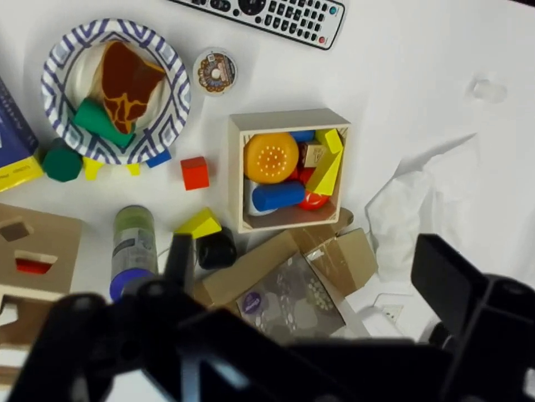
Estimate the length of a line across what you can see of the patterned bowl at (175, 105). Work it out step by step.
Physical size ~ 14.9 cm
Edges: (43, 98), (189, 84)
Size in the image = sqrt((189 - 43)**2 + (98 - 84)**2) = 147 px
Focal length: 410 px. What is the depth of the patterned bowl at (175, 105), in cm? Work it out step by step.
Distance from the camera = focal length * physical size / size in the image = 410 * 14.9 / 147 = 41.6 cm
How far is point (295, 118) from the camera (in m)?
0.488
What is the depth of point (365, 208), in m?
0.613
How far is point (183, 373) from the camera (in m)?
0.099
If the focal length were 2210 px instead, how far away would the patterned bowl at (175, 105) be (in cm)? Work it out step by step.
Distance from the camera = focal length * physical size / size in the image = 2210 * 14.9 / 147 = 224.0 cm
